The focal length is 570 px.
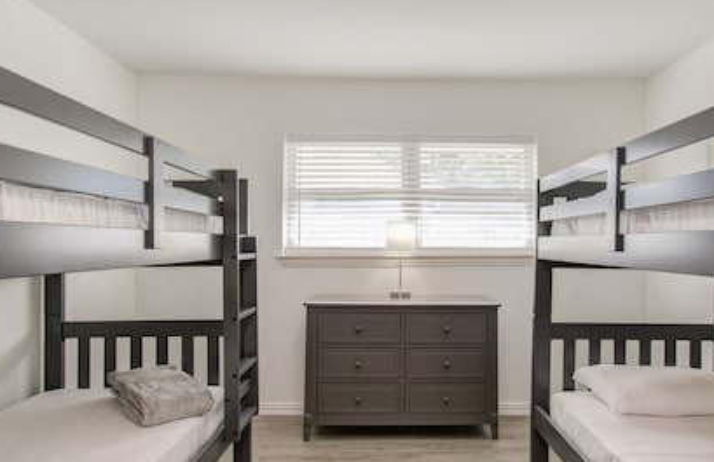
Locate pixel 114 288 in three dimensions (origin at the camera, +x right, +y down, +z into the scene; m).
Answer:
(-1.56, 0.38, 3.81)

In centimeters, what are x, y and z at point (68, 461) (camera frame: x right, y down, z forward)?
(-92, 74, 189)

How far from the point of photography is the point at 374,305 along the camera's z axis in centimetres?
358

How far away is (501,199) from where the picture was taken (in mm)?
4080

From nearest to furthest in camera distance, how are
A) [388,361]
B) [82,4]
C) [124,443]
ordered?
[124,443]
[82,4]
[388,361]

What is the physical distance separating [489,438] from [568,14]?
2.50m

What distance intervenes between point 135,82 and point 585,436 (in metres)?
3.63

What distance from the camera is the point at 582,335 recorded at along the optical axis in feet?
9.38

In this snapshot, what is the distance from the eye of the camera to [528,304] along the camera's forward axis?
401cm

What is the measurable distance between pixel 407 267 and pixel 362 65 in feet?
4.65

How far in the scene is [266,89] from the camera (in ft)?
13.6

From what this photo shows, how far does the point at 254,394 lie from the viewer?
3.17 m

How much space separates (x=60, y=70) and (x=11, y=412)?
1.80m

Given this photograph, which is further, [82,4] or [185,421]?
[82,4]

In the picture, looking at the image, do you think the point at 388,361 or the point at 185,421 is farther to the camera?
the point at 388,361

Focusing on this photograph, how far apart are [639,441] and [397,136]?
2670 millimetres

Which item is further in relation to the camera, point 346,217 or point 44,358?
point 346,217

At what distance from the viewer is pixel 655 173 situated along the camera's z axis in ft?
12.4

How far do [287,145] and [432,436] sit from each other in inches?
87.3

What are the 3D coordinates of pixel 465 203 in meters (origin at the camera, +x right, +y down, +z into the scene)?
(0.79, -0.20, 4.09)

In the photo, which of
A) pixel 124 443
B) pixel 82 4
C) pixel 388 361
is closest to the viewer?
pixel 124 443

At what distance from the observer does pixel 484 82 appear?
4053 millimetres

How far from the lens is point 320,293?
406cm
